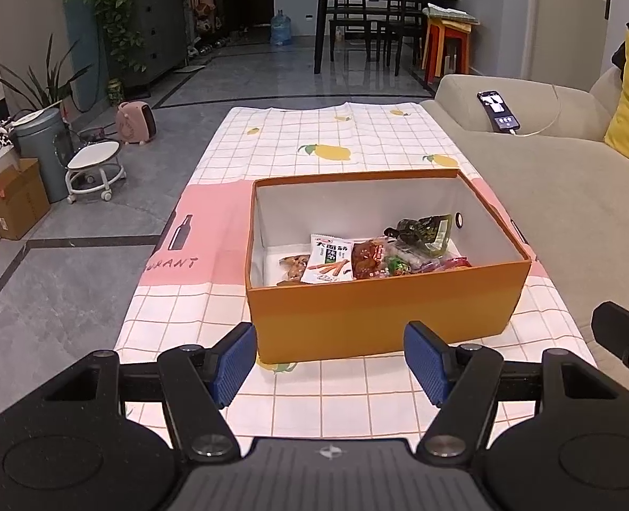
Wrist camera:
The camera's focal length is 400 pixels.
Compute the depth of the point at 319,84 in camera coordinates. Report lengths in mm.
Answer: 2853 mm.
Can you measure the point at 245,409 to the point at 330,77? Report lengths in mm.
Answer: 3110 mm.
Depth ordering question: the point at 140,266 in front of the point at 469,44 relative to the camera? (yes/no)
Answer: Yes.
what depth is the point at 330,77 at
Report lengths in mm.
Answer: 3033 mm.
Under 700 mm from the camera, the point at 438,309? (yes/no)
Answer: Yes.
